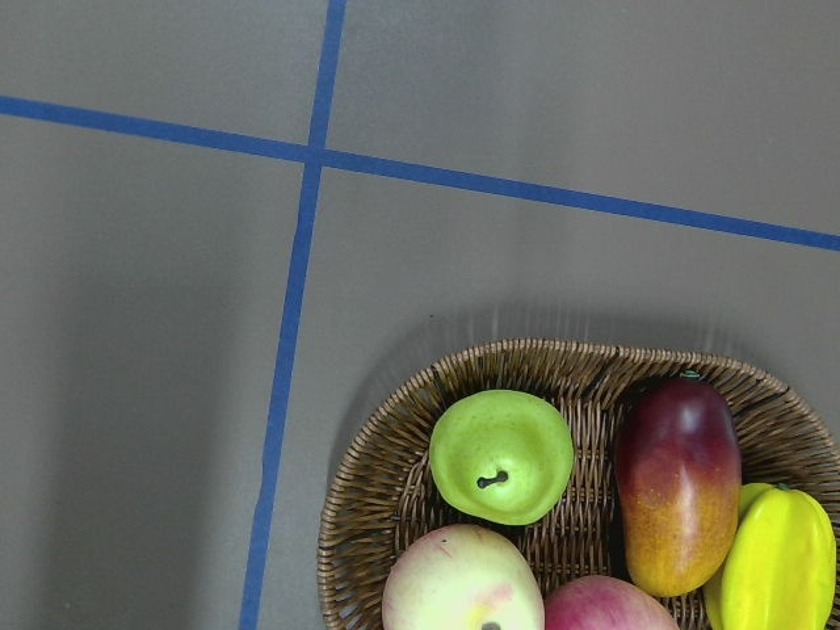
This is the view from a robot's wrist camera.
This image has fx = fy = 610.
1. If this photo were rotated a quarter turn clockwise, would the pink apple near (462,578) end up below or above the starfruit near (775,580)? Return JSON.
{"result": "above"}
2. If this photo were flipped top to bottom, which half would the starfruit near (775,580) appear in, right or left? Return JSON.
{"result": "right"}
